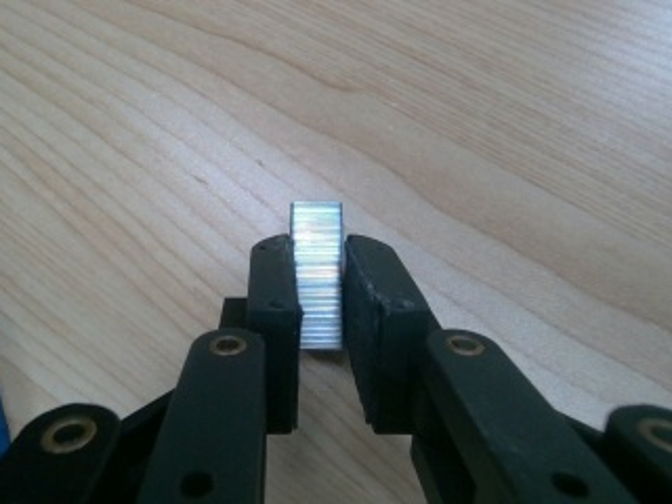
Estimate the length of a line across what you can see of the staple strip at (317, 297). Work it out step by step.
True size ~ 3.1 cm
Opposite edges: (317, 202), (317, 349)
Size in the image = 349 - 202 = 147 px
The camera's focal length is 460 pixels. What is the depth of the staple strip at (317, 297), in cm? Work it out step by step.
Depth = focal length * true size / size in the image = 460 * 3.1 / 147 = 9.7 cm
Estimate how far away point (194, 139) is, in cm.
13.5
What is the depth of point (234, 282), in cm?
11.9
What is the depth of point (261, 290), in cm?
7.9
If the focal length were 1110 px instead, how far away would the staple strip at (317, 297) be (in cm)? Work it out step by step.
Depth = focal length * true size / size in the image = 1110 * 3.1 / 147 = 23.4 cm
